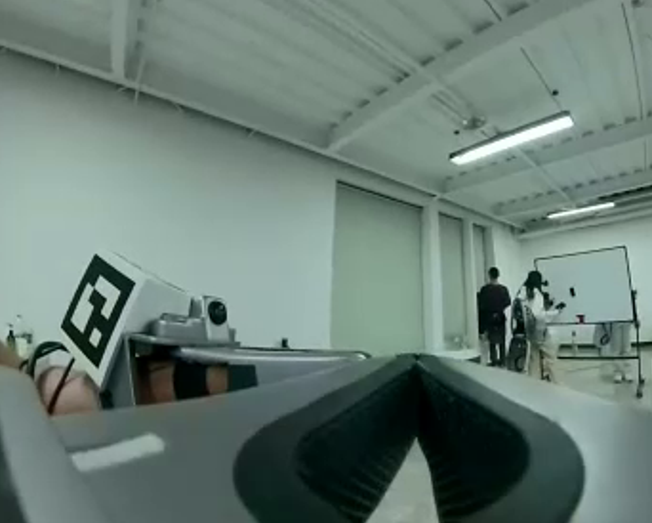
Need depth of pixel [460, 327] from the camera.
14.2 ft

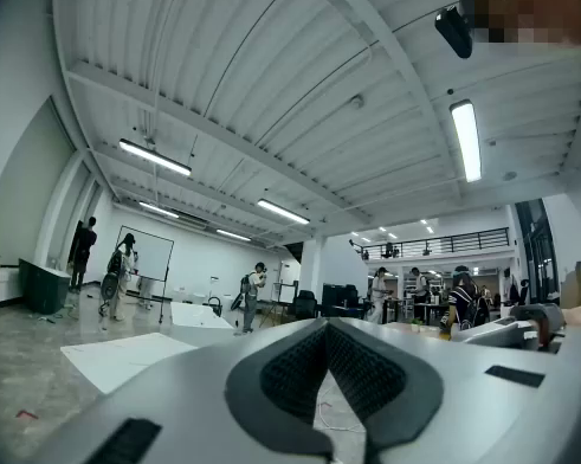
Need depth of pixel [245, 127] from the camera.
6.9 ft

